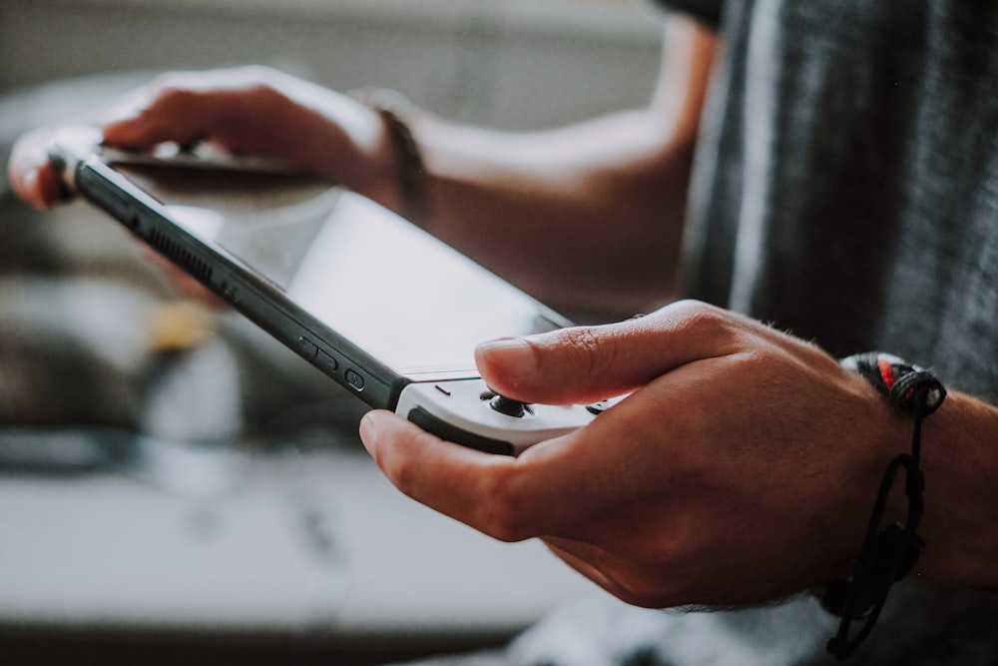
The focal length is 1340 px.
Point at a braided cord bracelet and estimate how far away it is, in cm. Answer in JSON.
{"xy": [896, 537], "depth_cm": 34.3}
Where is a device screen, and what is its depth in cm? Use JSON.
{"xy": [347, 265], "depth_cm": 42.4}
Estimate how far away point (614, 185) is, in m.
0.572
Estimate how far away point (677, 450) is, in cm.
31.5
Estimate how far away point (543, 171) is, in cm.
56.6
